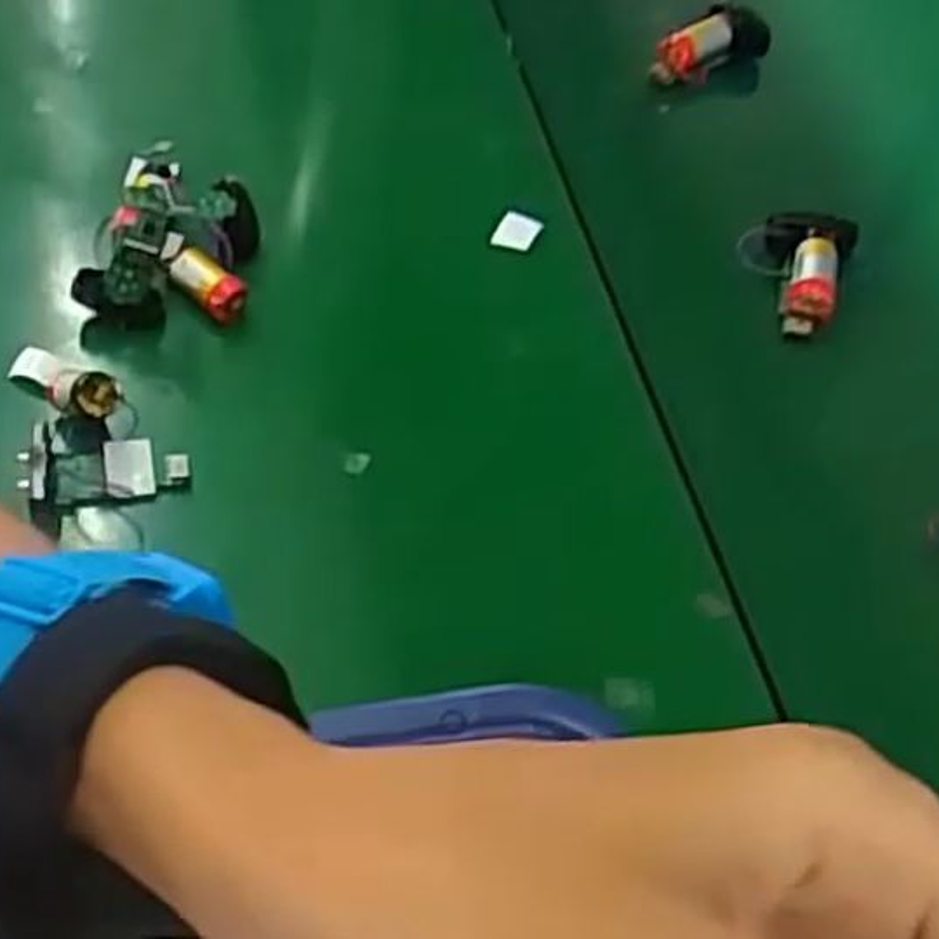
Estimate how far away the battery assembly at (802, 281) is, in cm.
47.3
